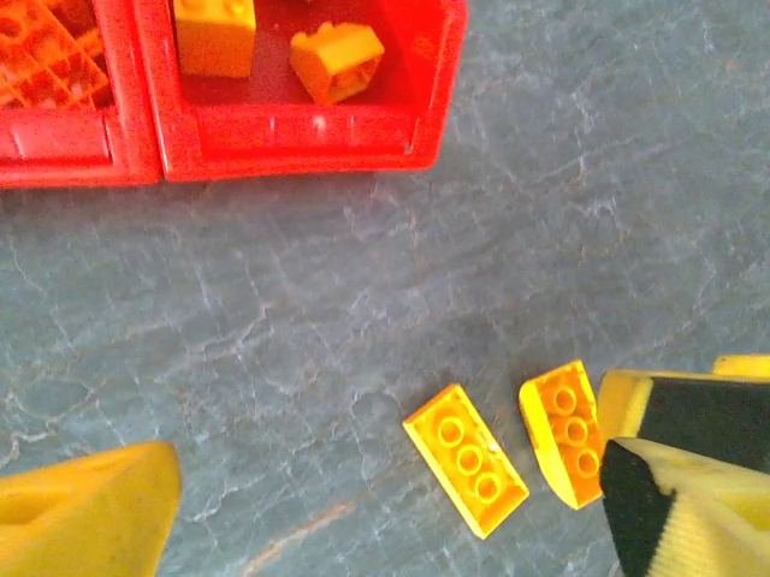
In this shot, the vertical image direction of the yellow lego at (469, 463) with respect to the red tray at (223, 129) is down.
Carrying the yellow lego at (469, 463) to the red tray at (223, 129) means a horizontal move to the left in the frame.
